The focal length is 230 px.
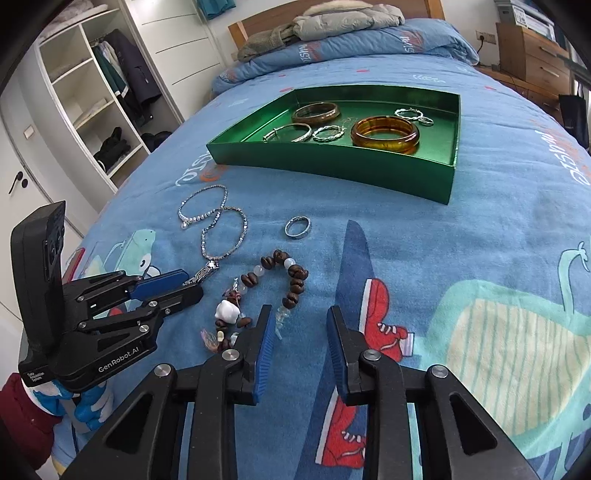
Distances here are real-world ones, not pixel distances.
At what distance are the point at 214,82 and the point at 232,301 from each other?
4.998 ft

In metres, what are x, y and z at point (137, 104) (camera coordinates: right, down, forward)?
(-1.013, -0.915, 0.907)

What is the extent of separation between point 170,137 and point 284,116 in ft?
2.044

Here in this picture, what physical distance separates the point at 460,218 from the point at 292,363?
5.88 inches

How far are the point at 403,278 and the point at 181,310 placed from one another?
0.528ft

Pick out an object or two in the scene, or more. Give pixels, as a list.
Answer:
- wardrobe (96, 96)
- brown bead bracelet (273, 291)

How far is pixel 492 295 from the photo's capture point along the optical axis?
0.099m

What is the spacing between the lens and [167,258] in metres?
0.215

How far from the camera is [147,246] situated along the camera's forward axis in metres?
0.244

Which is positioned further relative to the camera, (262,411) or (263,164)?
(263,164)

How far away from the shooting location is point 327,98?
0.336 meters

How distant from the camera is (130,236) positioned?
283 mm

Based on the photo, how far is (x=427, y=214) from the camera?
14.4cm

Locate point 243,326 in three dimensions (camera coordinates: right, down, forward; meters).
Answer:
(-0.038, 0.049, 0.140)

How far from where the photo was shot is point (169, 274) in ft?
0.587

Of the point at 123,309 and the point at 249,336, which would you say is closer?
the point at 249,336

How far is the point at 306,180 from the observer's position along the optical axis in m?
0.205

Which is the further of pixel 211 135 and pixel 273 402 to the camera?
pixel 211 135
